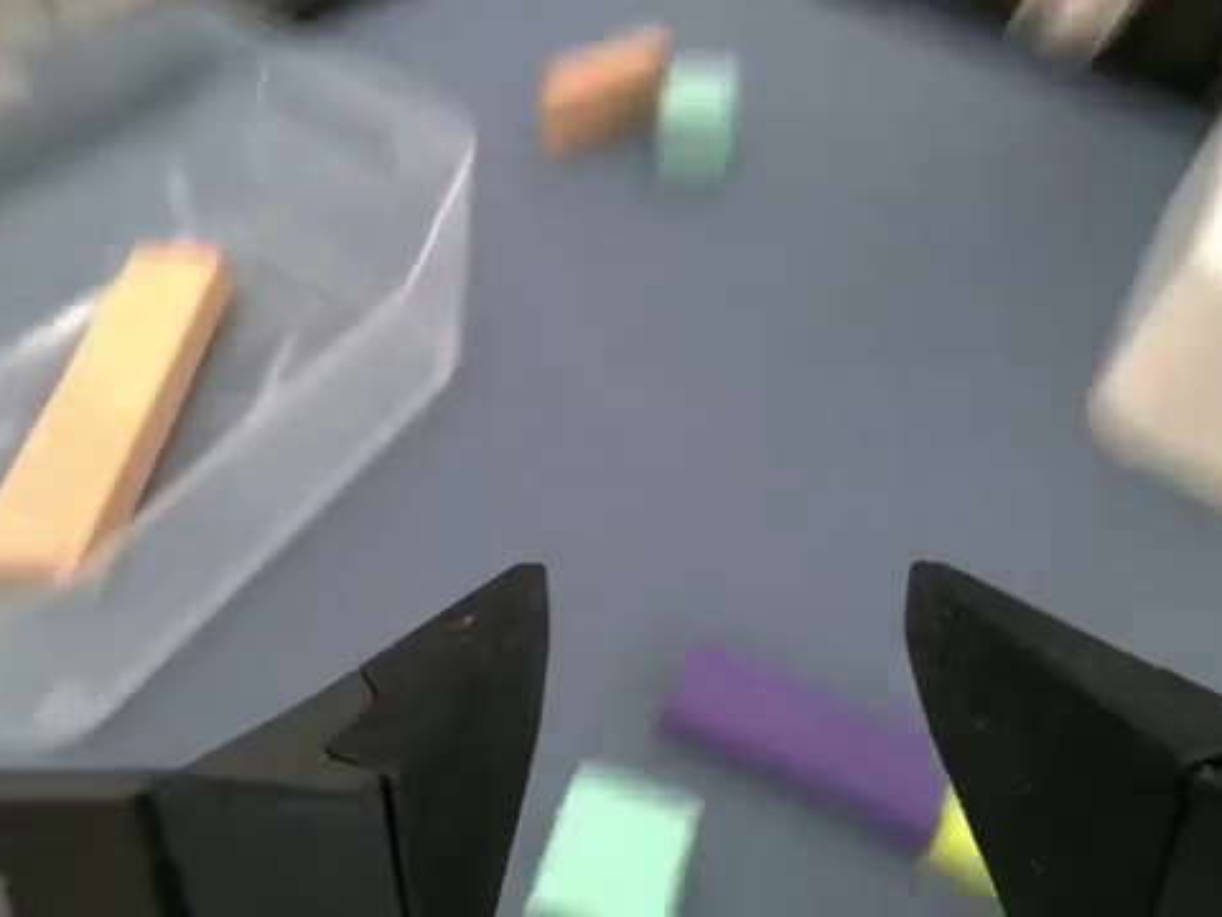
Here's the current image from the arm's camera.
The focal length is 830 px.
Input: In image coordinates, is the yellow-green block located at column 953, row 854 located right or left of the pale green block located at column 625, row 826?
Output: right
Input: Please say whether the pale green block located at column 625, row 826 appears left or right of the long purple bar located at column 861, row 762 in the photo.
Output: left
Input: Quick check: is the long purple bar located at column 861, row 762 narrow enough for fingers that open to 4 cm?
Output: yep
